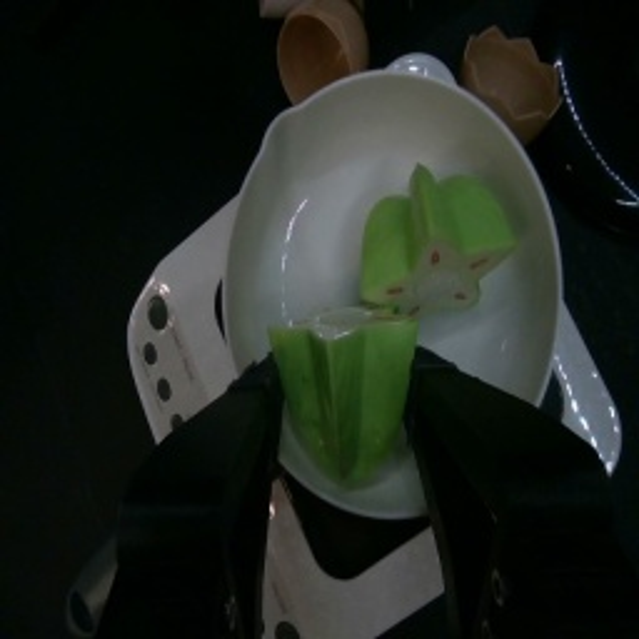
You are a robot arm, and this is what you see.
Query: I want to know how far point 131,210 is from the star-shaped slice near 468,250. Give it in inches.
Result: around 7.1 inches
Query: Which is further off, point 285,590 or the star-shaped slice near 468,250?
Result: point 285,590
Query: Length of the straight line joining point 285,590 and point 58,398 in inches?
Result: around 5.9 inches
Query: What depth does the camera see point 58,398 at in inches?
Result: around 8.5 inches
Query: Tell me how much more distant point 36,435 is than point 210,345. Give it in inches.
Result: around 1.7 inches
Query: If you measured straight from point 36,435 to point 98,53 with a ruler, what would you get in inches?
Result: around 6.6 inches
